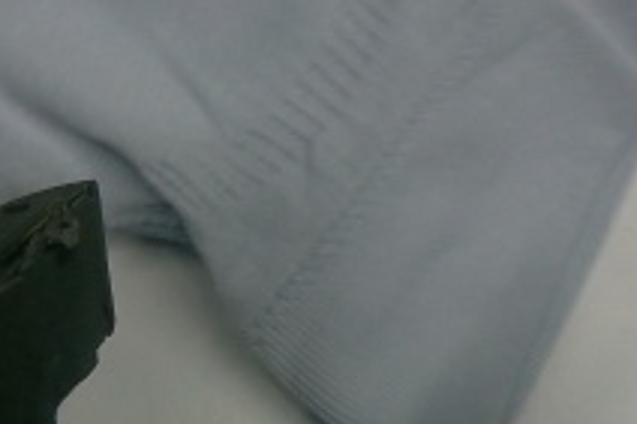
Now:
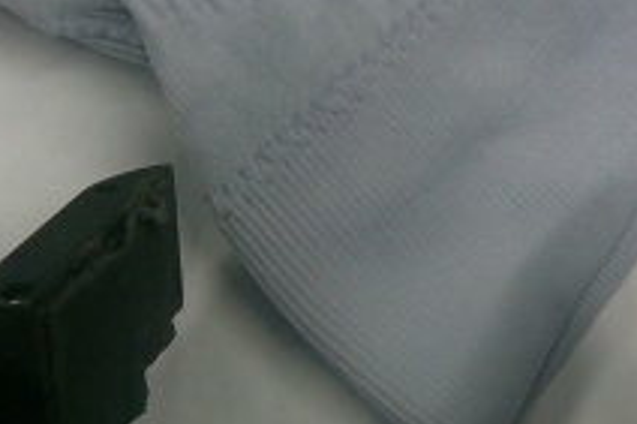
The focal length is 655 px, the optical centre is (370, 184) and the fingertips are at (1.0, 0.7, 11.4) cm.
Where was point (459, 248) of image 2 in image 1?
[429, 339]
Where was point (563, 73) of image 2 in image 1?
[484, 200]
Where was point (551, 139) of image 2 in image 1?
[483, 248]
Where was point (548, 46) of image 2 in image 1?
[470, 182]
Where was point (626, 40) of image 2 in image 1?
[526, 167]
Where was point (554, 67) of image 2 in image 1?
[477, 196]
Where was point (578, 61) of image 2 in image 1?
[493, 189]
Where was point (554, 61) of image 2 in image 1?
[477, 192]
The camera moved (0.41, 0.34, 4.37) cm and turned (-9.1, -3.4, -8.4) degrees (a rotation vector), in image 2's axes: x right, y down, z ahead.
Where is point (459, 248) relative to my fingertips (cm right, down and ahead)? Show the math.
In image 1: (429, 339)
Lens distortion: small
Corrected for the turn = (429, 339) rotated by (9.1, 3.4, 8.4) degrees = (451, 243)
Shift in x = 451 − 459 = -8 px, too small to triangulate
Estimated depth ≈ 11.3 cm
Right of the camera = (x − centre x) × depth ÷ focal length = (459 − 370) × 11.3 ÷ 655 = 1.5 cm
Down from the camera = (y − centre y) × depth ÷ focal length = (248 − 184) × 11.3 ÷ 655 = 1.1 cm
Offset = (right, down, depth) − fingertips = (1.5, 1.1, 11.3) − (1.0, 0.7, 11.4) = (0.5, 0.4, -0.1) cm
Between the fingers? yes
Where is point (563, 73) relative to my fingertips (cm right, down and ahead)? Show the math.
In image 1: (484, 200)
Lens distortion: small
Corrected for the turn = (484, 200) rotated by (9.1, 3.4, 8.4) degrees = (529, 115)
Shift in y = 115 − 73 = 42 px
Pixels from centre = 115 − 184 = -69 px
Depth = (focal length × move down − pixels from centre × move ahead) ÷ shift = (655 × 0.34 − (-69) × 4.37) ÷ 42 = (222.7 − (-301.53)) ÷ 42 = 524.23 ÷ 42 = 12.5 cm
Right of the camera = (x − centre x) × depth ÷ focal length = (563 − 370) × 12.5 ÷ 655 = 3.7 cm
Down from the camera = (y − centre y) × depth ÷ focal length = (73 − 184) × 12.5 ÷ 655 = -2.1 cm
Offset = (right, down, depth) − fingertips = (3.7, -2.1, 12.5) − (1.0, 0.7, 11.4) = (2.7, -2.8, 1.1) cm
Between the fingers? no
